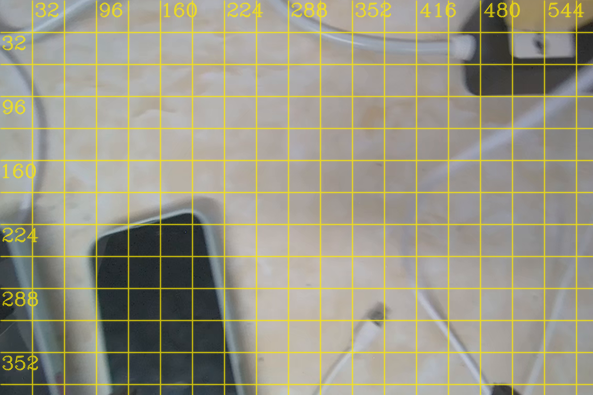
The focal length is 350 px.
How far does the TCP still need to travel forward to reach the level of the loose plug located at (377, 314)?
0.091 meters

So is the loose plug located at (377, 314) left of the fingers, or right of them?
right

